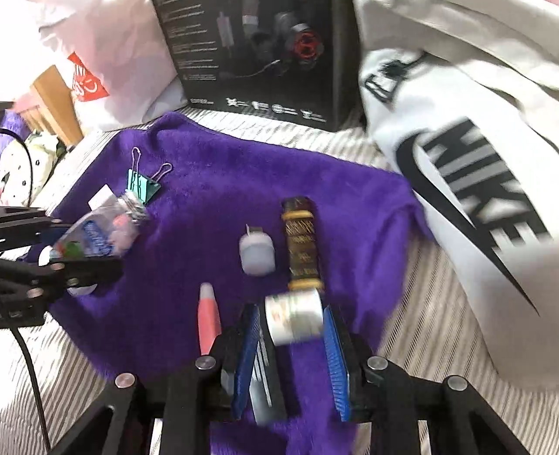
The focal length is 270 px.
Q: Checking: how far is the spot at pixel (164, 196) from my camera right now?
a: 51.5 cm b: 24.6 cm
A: b
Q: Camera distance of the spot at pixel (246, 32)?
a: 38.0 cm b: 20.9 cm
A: b
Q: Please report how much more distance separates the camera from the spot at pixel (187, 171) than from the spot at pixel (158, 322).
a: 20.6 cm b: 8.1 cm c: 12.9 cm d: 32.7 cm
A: b
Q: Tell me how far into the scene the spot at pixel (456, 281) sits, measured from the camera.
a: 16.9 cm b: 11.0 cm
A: a
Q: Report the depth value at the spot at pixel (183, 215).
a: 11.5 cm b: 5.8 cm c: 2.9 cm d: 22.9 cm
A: d
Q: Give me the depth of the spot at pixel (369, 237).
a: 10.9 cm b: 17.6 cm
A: b
